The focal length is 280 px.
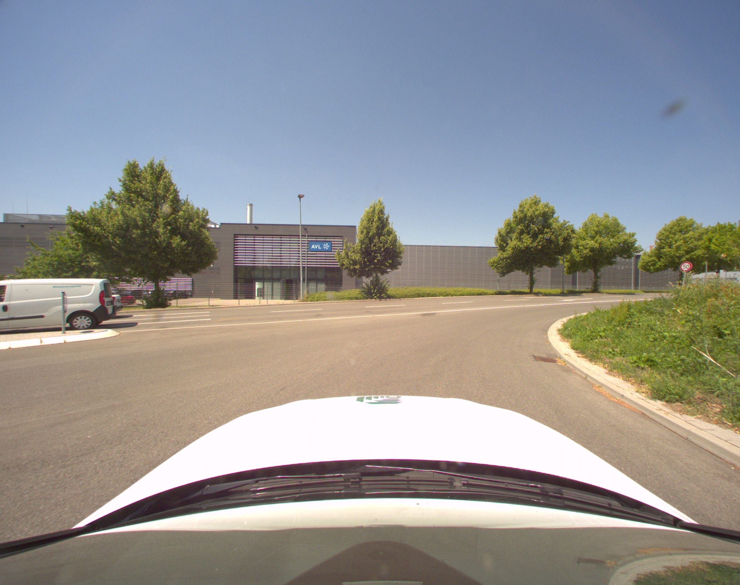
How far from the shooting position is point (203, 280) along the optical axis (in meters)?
45.8

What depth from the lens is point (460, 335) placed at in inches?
360

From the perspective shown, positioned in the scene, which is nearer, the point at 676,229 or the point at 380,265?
the point at 380,265

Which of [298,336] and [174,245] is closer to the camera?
[298,336]

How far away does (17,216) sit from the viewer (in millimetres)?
56301

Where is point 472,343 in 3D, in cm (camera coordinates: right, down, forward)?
(273, 146, 781)

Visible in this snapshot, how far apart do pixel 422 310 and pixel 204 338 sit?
445 inches

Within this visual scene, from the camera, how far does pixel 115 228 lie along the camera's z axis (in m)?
15.9

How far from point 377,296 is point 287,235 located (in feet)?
83.8

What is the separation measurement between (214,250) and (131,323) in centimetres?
989

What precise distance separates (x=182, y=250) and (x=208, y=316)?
6270mm

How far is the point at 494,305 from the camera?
18.8m

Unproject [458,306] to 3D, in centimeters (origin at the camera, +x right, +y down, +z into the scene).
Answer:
(557, 103, 1840)

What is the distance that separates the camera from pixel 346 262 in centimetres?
2272

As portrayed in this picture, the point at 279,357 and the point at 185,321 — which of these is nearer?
the point at 279,357

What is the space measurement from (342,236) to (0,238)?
54.6 metres

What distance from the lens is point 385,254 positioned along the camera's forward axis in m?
23.5

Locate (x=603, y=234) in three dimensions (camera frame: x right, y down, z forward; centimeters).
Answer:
(2675, -654, 3238)

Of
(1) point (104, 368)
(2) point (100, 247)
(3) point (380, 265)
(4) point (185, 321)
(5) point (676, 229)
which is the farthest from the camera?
(5) point (676, 229)

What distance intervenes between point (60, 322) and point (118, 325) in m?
1.76

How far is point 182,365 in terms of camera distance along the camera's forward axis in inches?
219

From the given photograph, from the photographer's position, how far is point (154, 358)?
6.12 meters

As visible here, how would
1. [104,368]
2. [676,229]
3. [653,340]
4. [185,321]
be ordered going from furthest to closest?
[676,229]
[185,321]
[653,340]
[104,368]
